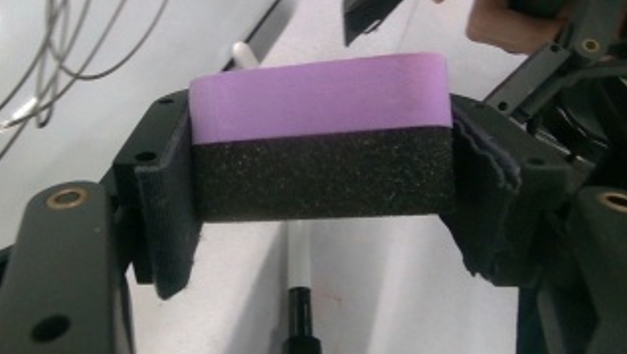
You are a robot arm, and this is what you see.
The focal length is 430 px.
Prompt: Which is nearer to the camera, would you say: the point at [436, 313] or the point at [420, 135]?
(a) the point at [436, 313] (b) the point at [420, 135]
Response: (b) the point at [420, 135]

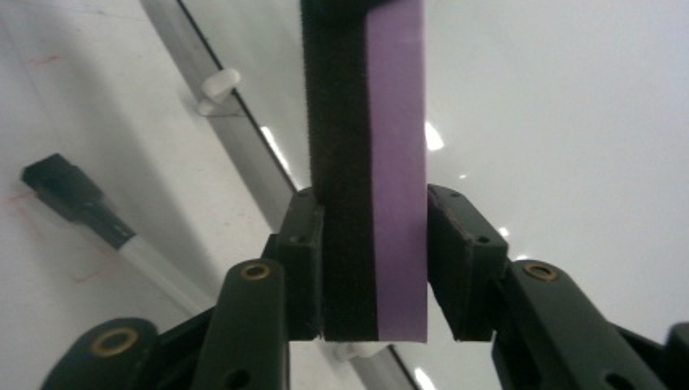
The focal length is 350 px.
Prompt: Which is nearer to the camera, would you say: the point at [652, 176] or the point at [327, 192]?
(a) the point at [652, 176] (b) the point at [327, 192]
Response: (b) the point at [327, 192]

